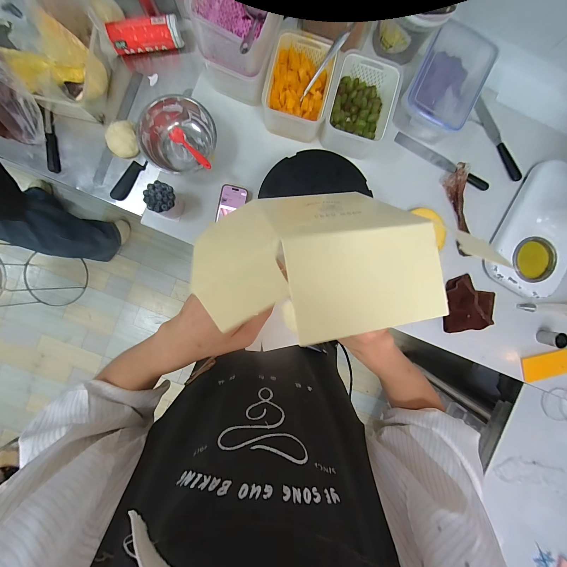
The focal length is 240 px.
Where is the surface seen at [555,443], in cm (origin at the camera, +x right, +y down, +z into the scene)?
(84.1, 49.5, 75.6)

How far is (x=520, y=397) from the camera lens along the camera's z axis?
2.423 ft

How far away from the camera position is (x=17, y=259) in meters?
1.30

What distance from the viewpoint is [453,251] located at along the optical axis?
72.3 cm

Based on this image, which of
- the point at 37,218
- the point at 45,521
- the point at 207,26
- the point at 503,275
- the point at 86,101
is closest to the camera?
the point at 45,521

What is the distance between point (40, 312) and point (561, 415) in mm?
2291

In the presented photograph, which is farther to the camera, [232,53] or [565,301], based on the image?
[565,301]

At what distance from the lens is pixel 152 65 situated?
678mm

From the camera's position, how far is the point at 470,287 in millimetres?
717

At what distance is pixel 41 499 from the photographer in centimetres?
18.8

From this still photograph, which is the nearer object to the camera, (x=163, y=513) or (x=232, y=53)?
(x=163, y=513)

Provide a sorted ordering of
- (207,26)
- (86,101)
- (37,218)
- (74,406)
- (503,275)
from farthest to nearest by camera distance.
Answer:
(37,218)
(503,275)
(86,101)
(207,26)
(74,406)

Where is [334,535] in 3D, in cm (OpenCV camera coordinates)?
(4.0, 19.7, 19.1)

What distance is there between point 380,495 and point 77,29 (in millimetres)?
1065

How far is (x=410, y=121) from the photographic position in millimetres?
650

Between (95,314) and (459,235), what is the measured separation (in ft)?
5.89

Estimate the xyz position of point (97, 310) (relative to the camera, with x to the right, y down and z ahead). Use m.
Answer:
(-1.095, 0.159, 1.440)

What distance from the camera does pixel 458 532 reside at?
20.1cm

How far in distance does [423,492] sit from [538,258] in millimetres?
816

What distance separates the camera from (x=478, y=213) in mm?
735

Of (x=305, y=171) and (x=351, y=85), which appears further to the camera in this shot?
(x=351, y=85)

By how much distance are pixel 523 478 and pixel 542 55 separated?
1.22m

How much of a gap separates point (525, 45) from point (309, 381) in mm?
1039
